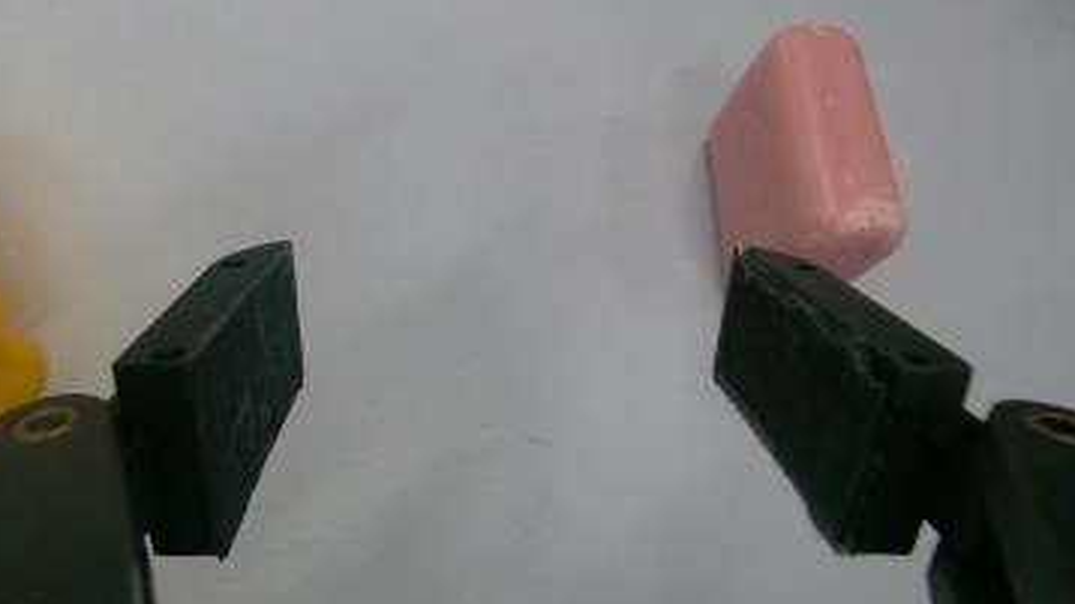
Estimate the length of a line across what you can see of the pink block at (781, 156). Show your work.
Actual size: about 5.7 cm
Edge pixels: (711, 166), (886, 143)
Apparent size = sqrt((886 - 711)^2 + (166 - 143)^2) = 177 px
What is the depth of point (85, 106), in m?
0.223
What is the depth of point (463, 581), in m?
0.173
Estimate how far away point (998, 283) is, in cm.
22.8
